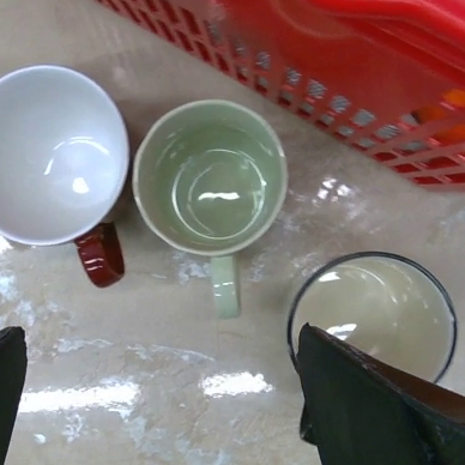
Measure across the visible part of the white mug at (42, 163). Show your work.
True size ≈ 11.0 cm
Edges: (39, 244), (47, 65)
Apparent size = √((47 - 39)² + (244 - 65)²) = 179 px
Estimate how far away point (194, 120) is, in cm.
28.2
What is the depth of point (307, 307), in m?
0.34
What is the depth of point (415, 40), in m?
0.12
